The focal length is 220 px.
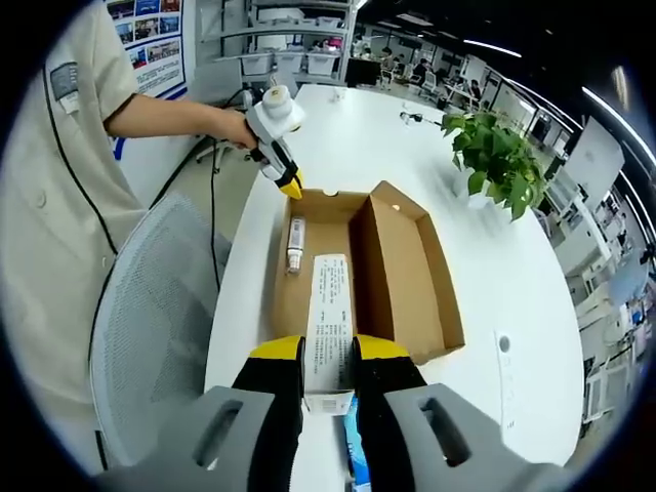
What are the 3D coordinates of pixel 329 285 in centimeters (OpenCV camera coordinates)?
(0.0, 2.9, 14.3)

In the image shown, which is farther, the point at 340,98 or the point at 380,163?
the point at 340,98

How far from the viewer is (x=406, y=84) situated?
4.383 m

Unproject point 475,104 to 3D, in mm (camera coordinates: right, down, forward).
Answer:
(4089, -3863, 4076)

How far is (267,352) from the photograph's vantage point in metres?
0.088

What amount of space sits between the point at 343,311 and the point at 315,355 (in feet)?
0.110

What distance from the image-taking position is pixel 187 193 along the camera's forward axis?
1520mm

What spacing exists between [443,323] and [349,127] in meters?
0.782

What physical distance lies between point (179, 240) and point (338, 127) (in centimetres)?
72.4

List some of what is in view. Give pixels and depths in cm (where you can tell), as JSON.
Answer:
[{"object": "plant", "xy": [497, 154], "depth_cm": 39.1}, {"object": "box", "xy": [405, 277], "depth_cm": 33.5}, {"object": "grey mesh chair", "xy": [154, 318]}]

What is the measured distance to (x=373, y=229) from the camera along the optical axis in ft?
1.203

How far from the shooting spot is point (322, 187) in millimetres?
538

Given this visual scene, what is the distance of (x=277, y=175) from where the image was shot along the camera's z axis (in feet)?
1.102

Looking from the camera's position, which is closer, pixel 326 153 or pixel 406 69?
pixel 326 153

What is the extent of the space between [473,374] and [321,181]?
1.884ft

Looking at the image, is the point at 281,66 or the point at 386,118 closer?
the point at 386,118

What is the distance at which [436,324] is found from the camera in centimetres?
32.9

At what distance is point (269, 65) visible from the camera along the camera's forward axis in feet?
5.259
